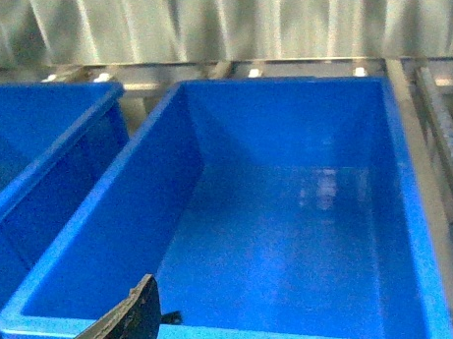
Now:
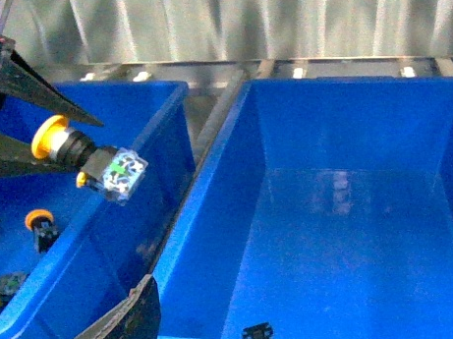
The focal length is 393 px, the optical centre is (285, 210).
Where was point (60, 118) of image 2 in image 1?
moved
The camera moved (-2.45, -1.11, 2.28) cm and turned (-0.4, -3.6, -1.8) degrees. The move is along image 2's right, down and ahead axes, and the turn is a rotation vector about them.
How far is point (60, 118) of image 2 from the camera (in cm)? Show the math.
In image 1: it moved, so can't triangulate
Depth by eye ≈ 26.9 cm
